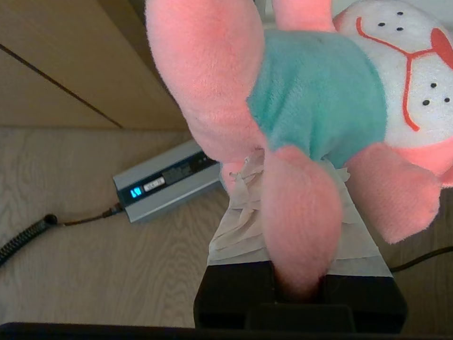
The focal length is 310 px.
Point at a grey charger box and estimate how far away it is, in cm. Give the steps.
Pixel: (177, 175)
Opposite edges: (156, 156), (179, 204)
Span in pixels = √((179 - 156)² + (204 - 156)²) = 53 px
True span ≈ 11.0 cm
Distance from the camera = focal length · true span / span in pixels = 310 · 11.0 / 53 = 64.3 cm
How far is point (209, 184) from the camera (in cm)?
62.2
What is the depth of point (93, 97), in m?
0.513
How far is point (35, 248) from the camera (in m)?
0.663
